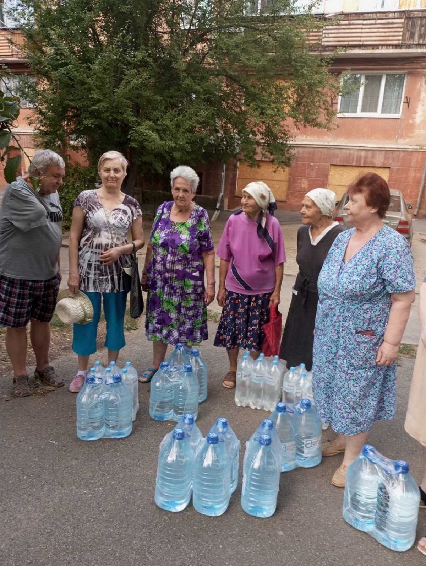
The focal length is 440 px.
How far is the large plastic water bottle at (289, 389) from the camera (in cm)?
347.5
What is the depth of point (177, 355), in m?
3.64
